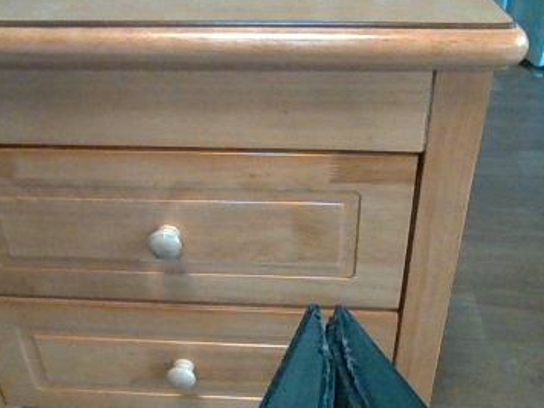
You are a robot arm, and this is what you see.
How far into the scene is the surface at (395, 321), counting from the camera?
Somewhere near 49.8 centimeters.

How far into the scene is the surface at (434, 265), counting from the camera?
Somewhere near 46.2 centimeters.

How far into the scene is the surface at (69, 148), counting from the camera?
Somewhere near 42.9 centimeters.

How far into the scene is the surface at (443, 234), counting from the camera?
Somewhere near 44.5 centimeters.

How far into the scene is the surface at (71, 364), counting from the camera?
Somewhere near 55.3 centimeters.

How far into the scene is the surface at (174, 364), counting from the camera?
Somewhere near 53.9 centimeters.

